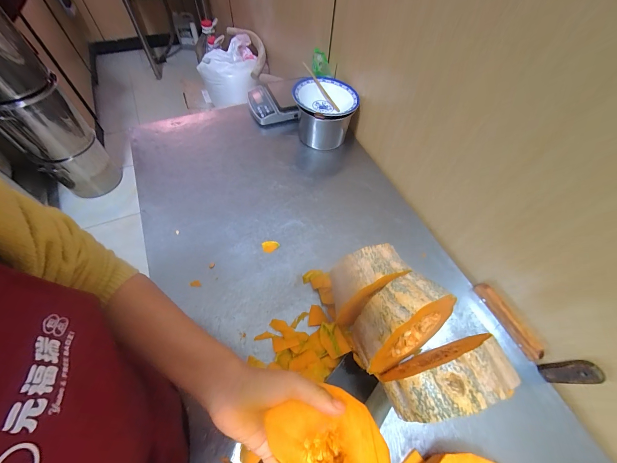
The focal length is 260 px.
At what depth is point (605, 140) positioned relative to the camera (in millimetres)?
310

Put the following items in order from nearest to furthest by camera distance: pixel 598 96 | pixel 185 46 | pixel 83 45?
pixel 598 96 → pixel 83 45 → pixel 185 46

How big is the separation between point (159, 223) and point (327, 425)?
1.748 feet

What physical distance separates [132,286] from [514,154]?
22.56 inches

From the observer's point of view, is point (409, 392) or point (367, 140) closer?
point (409, 392)

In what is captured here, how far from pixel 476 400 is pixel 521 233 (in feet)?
0.95

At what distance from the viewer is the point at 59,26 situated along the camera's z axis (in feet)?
5.65

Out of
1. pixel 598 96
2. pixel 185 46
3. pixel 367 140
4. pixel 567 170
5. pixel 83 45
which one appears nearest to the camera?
pixel 598 96

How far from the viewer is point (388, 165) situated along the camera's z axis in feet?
2.34

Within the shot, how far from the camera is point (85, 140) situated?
4.409 ft

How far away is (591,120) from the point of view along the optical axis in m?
0.32

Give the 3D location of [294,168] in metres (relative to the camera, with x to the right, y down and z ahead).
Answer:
(-0.036, -0.166, 0.688)

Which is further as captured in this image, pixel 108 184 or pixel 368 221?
pixel 108 184

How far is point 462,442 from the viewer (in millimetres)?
402

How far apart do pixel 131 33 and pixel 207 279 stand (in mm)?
2573

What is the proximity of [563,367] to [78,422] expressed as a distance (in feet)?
2.06

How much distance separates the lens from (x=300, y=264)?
1.788 feet

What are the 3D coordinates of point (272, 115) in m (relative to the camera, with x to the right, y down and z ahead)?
(-0.102, -0.332, 0.745)

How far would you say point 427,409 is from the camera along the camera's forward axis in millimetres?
300

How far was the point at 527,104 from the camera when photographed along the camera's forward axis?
1.220ft

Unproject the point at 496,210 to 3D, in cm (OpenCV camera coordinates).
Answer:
(33.6, -3.8, 46.2)

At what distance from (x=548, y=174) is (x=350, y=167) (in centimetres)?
40.8
